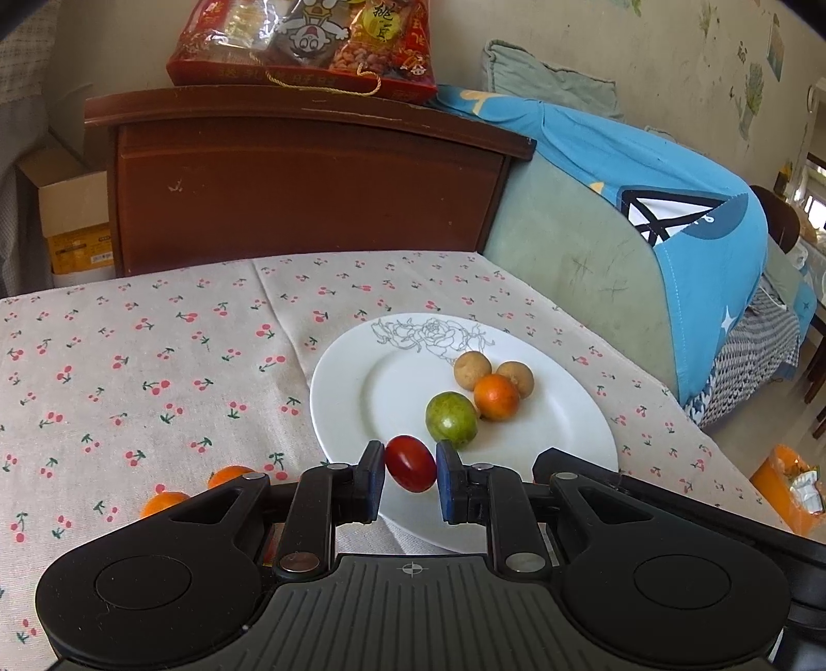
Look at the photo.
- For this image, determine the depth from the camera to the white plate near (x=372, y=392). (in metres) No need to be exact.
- 0.23 metres.
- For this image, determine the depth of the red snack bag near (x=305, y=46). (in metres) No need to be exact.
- 0.38 metres.
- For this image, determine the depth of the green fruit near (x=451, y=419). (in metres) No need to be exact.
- 0.20 metres.
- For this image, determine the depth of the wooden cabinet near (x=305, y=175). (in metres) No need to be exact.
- 0.33 metres.
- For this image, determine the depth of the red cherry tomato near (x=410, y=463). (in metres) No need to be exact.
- 0.14 metres.
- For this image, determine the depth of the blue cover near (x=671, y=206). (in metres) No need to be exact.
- 0.27 metres.
